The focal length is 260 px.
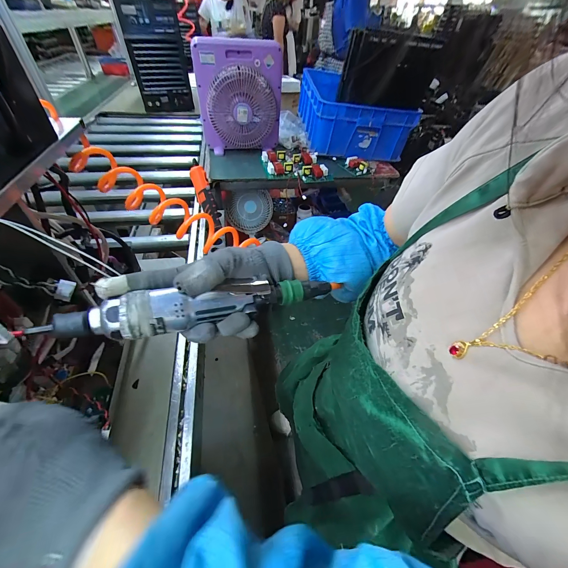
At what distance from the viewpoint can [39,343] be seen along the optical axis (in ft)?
1.011

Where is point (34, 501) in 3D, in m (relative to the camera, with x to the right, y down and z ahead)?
(-0.140, 0.121, 0.139)

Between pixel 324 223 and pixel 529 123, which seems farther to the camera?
pixel 324 223

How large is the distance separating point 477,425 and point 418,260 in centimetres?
12.5

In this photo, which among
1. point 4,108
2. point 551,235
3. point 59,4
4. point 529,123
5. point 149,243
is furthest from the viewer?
point 59,4

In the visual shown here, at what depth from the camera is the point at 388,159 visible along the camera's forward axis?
44.66 inches

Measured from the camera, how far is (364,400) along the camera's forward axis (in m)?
0.225

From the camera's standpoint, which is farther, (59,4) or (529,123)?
(59,4)

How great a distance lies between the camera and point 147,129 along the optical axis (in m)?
1.289

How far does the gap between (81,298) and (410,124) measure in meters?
1.227

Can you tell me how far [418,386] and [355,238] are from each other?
178mm

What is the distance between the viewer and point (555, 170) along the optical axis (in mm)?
146

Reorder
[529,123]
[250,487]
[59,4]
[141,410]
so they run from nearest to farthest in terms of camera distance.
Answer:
[529,123], [141,410], [250,487], [59,4]

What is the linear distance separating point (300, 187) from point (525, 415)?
3.245 ft

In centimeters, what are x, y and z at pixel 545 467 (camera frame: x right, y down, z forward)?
(12.4, 8.7, 12.2)

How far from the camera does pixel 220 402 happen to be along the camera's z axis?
99.1cm

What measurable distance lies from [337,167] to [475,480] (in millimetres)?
1074

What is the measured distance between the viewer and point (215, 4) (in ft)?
6.324

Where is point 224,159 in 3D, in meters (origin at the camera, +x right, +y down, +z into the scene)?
(-0.239, -0.493, 1.032)

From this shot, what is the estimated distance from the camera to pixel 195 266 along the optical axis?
0.698 ft

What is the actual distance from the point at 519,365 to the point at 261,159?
3.475 ft

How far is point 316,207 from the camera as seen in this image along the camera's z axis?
4.815 feet

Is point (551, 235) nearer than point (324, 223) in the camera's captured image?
Yes
